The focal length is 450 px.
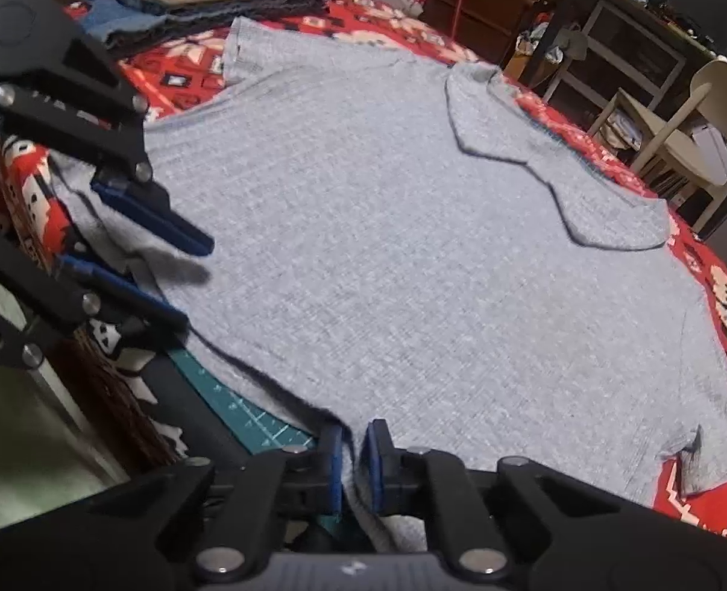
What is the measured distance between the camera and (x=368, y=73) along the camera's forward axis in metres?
0.377

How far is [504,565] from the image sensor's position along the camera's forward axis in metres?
0.053

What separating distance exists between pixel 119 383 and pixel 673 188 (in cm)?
190.0

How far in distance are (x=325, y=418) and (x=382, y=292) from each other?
0.075 metres

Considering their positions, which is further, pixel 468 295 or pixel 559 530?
pixel 468 295

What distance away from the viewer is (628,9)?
1228 millimetres

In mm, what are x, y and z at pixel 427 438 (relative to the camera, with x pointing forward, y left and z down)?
(183, -28, 61)

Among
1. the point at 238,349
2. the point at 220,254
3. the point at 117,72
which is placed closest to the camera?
the point at 117,72

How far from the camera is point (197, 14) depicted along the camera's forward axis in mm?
342

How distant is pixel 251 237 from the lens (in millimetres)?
221

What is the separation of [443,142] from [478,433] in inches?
9.32

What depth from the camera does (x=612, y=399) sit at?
229mm

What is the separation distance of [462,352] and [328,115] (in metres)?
0.201

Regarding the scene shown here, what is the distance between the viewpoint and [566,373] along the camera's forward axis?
22.9cm

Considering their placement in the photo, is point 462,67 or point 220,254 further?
point 462,67

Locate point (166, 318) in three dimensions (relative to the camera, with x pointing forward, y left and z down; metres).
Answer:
(0.165, 0.078, 0.008)

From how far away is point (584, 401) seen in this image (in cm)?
22.1

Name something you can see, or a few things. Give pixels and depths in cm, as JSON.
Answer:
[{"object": "green cutting mat", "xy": [249, 414], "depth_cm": 17.0}, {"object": "shirt", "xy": [399, 239], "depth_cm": 25.3}]
